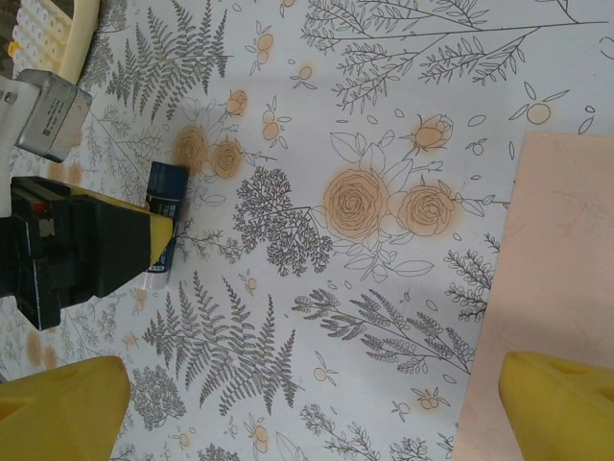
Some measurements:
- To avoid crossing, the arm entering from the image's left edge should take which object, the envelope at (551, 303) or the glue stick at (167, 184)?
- the glue stick
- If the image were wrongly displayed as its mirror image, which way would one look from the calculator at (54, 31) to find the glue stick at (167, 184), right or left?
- left
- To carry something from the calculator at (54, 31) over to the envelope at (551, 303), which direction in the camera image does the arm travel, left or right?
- right
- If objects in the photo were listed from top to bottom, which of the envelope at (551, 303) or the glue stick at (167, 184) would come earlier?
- the glue stick
